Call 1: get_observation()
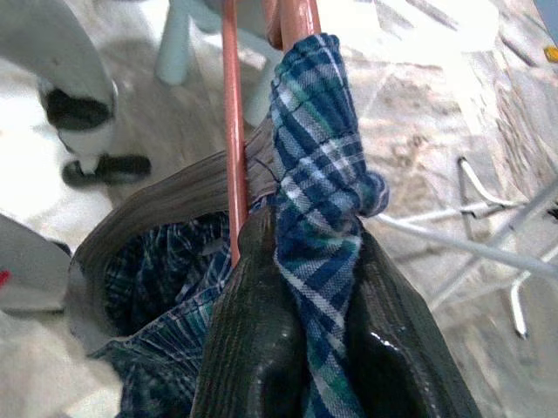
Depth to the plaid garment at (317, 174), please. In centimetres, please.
6.5

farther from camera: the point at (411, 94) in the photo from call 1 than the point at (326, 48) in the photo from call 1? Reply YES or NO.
YES.

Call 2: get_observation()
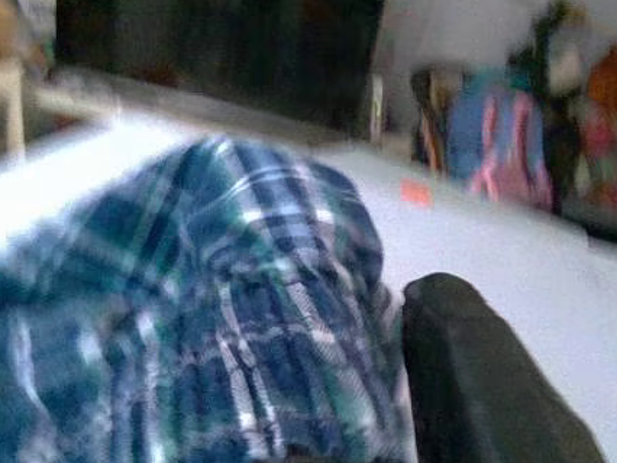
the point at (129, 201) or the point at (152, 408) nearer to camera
point at (152, 408)

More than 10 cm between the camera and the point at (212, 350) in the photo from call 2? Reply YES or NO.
NO.

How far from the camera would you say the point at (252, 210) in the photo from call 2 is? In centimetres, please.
10.1

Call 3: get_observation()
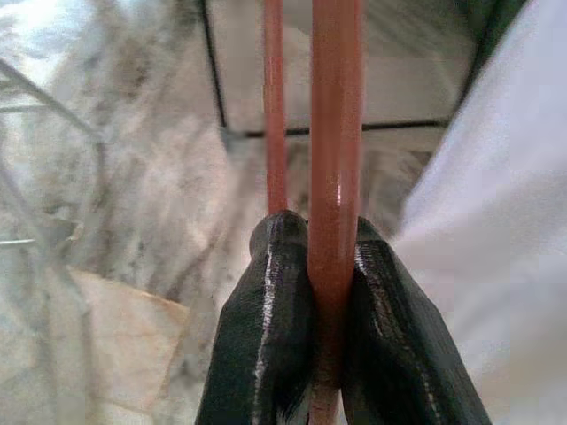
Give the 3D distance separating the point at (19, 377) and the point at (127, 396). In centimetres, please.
21.3

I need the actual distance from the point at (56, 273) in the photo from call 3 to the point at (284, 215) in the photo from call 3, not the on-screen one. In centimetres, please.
85.7

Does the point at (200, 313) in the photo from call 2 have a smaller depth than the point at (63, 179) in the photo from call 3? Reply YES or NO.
YES.

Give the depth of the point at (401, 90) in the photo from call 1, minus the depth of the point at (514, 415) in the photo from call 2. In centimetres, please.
113.6

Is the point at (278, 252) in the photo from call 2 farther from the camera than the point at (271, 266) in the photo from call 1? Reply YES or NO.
YES.

